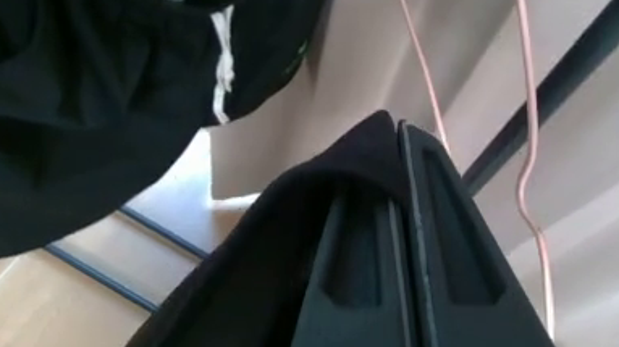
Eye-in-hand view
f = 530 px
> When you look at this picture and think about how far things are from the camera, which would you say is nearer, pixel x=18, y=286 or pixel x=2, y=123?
Pixel x=2, y=123
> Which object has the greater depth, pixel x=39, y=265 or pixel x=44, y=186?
Pixel x=39, y=265
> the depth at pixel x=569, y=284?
Approx. 0.913 m
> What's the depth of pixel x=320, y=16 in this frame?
Approx. 0.662 m
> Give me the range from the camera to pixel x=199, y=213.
Approx. 1.250 m
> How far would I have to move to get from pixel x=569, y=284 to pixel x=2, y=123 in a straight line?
Approx. 0.897 m
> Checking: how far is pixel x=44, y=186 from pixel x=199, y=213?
Approx. 0.749 m
